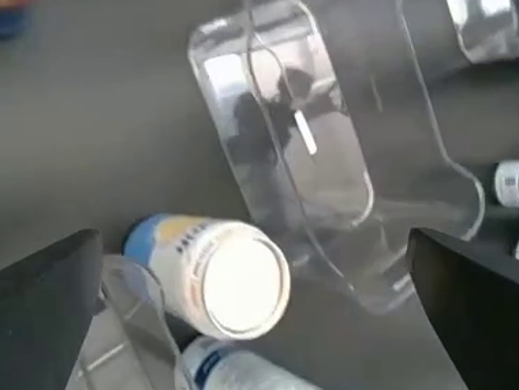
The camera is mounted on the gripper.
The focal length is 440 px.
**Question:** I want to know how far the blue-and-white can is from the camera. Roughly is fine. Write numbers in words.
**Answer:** Twenty-three centimetres.

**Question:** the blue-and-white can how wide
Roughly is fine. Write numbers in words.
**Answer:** Eight centimetres.

